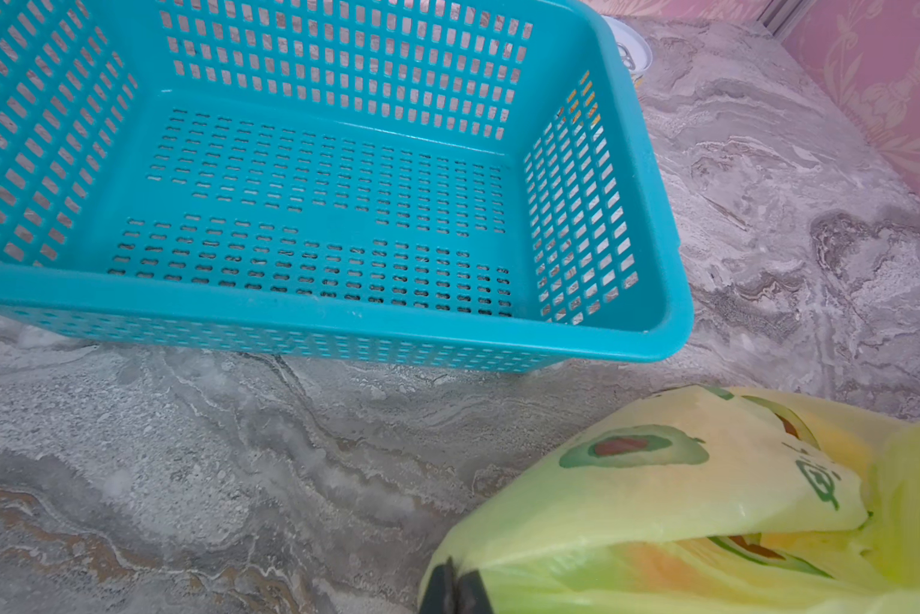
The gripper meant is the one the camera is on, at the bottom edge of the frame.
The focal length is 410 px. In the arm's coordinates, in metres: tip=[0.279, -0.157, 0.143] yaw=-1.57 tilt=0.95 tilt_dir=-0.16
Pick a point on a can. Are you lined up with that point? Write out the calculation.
Can: pixel (634, 48)
Going straight down, the gripper lands at: (396, 579)
Offset right in the picture ≈ 0.184 m
Offset up in the picture ≈ 0.400 m
Picture right, in the arm's axes = (cos(yaw), sin(yaw)) = (cos(-1.57), sin(-1.57)) = (0.001, -1.000)
Picture up, in the arm's axes = (-sin(yaw), cos(yaw)) = (1.000, 0.001)
Move = offset right × picture right + offset up × picture up = 0.184 × (0.001, -1.000) + 0.400 × (1.000, 0.001) = (0.400, -0.184) m
Goal = tip + move = (0.279, -0.157) + (0.400, -0.184) = (0.679, -0.341) m
Distance to move = √(0.400² + (-0.184)²) = 0.440 m
Lined up (within 0.02 m)? 0.440 ≥ 0.02, so no
